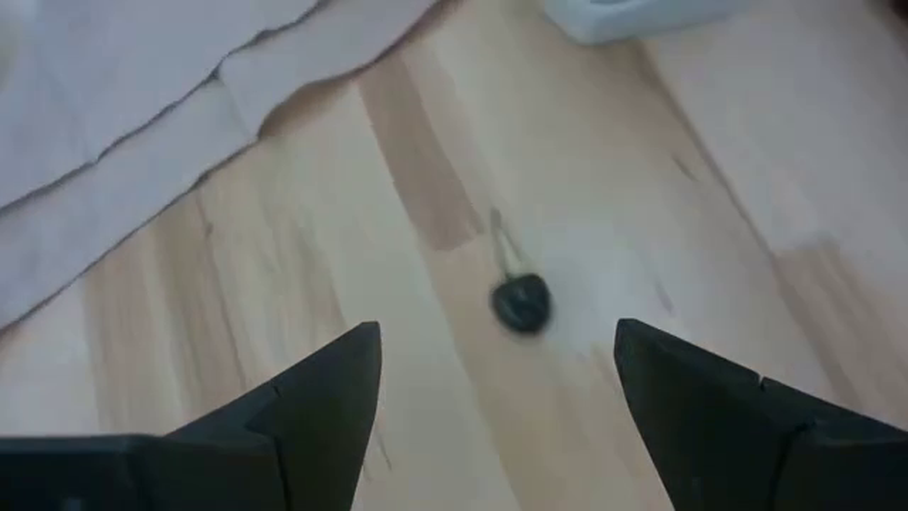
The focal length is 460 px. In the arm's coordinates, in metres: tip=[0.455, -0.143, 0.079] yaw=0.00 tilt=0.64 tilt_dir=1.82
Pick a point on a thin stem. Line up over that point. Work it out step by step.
Thin stem: at (500, 240)
Where the gripper would land: (518, 356)
Gap right in the picture ≈ -0.007 m
Gap up in the picture ≈ 0.052 m
Picture right, in the arm's axes = (cos(yaw), sin(yaw)) = (cos(0.00), sin(0.00)) = (1.000, 0.000)
Picture up, in the arm's axes = (-sin(yaw), cos(yaw)) = (0.000, 1.000)
Move = gap right × picture right + gap up × picture up = -0.007 × (1.000, 0.000) + 0.052 × (0.000, 1.000) = (-0.007, 0.052) m
Goal = tip + move = (0.455, -0.143) + (-0.007, 0.052) = (0.448, -0.091) m
Distance to move = √((-0.007)² + 0.052²) = 0.052 m
Lined up before the move (within 0.02 m)? 0.052 ≥ 0.02, so no
